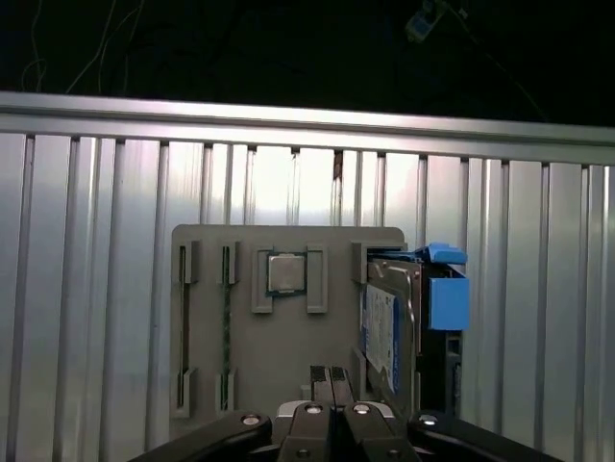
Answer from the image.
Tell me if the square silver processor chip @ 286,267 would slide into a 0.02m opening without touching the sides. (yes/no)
No
